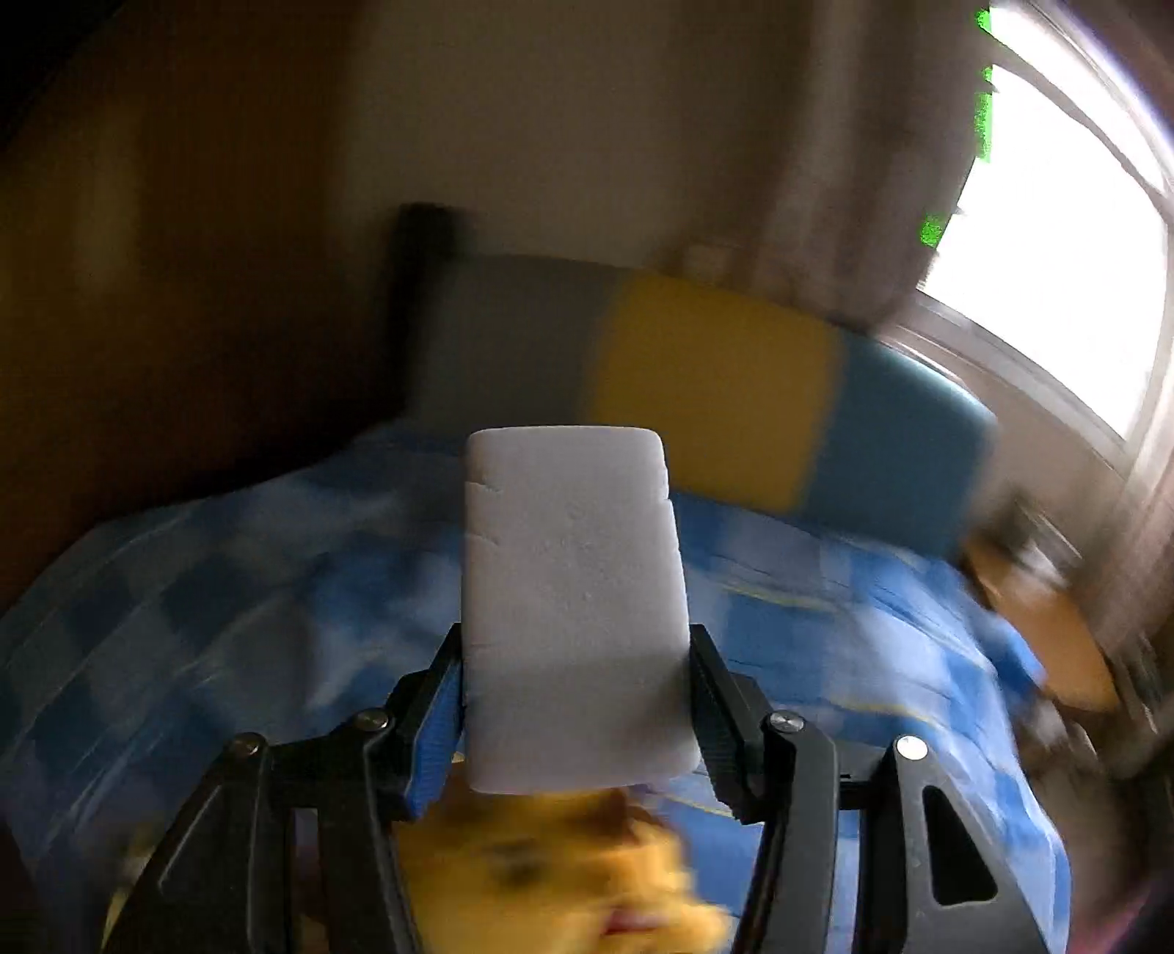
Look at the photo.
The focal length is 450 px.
**Question:** is the white foam block located at <572, 591> over 2cm wide
Write 1 for yes and 0 for no.
**Answer:** 1

